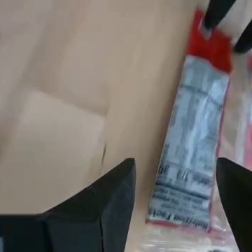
With the gripper as reference, the bag located at (190, 146) sits to the right.
Looking through the camera, the bag located at (190, 146) is about 154 millimeters away.
